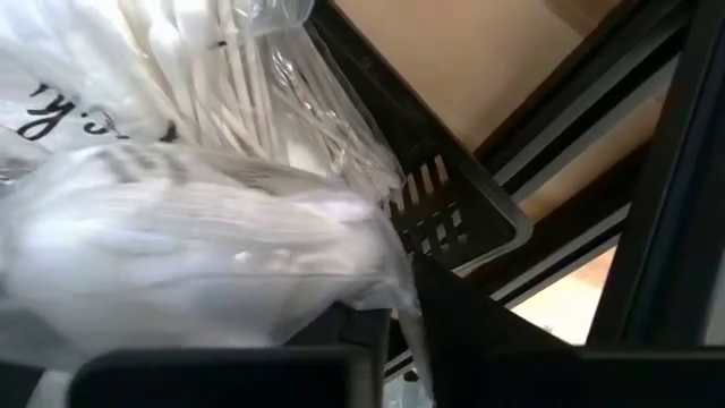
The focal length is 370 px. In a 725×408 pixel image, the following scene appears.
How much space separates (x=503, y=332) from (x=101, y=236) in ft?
0.318

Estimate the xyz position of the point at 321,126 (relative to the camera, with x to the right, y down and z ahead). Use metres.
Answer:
(-0.015, -0.025, 0.117)

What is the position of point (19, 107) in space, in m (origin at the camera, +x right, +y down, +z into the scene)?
(-0.087, -0.024, 0.091)

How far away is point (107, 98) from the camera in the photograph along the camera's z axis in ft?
0.308

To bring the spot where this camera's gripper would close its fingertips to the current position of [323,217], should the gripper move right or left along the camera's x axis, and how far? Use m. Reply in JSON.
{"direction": "left", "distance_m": 0.024}

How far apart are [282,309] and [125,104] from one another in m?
0.068

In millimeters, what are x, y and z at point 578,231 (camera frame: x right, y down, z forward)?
(90, 12, 157)

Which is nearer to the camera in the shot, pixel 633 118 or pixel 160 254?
pixel 160 254

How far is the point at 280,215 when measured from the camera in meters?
0.103

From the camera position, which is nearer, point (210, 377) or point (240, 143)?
point (210, 377)

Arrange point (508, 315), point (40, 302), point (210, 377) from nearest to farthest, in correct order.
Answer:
point (210, 377) < point (508, 315) < point (40, 302)

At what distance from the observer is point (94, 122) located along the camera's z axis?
0.316 ft

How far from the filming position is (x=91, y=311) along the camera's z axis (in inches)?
3.75

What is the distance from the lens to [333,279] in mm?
100

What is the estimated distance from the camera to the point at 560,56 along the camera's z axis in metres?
0.126

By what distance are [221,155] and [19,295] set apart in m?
0.061

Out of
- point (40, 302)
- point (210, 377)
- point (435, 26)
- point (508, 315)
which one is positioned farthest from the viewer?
point (435, 26)

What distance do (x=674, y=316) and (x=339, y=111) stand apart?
10.3 centimetres

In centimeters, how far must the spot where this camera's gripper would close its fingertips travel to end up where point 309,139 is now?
4.9

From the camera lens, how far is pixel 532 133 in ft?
0.451

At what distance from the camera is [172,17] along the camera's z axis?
9.6cm

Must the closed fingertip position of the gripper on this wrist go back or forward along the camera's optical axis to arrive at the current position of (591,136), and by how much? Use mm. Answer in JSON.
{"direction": "forward", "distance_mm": 19}

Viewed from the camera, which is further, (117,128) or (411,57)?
(411,57)

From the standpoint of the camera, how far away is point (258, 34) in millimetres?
101

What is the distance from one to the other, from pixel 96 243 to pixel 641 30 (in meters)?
0.169

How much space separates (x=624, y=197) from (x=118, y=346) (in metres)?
0.179

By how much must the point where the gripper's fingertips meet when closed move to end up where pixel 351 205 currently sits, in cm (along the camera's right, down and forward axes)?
(-1.6, -1.8, 0.1)
